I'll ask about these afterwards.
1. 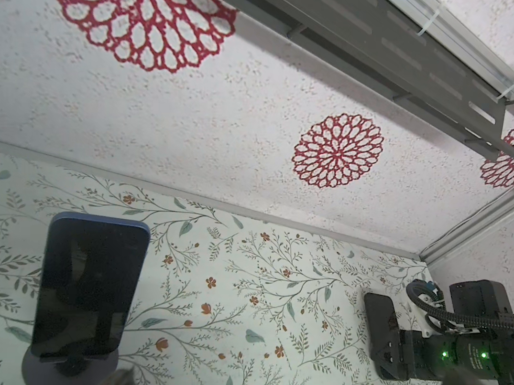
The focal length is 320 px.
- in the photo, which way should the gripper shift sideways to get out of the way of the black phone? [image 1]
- right
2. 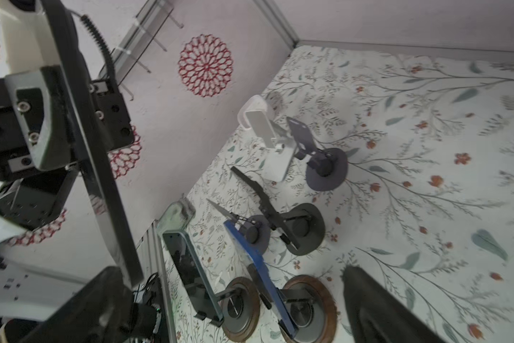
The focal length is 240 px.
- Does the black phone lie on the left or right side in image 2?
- left
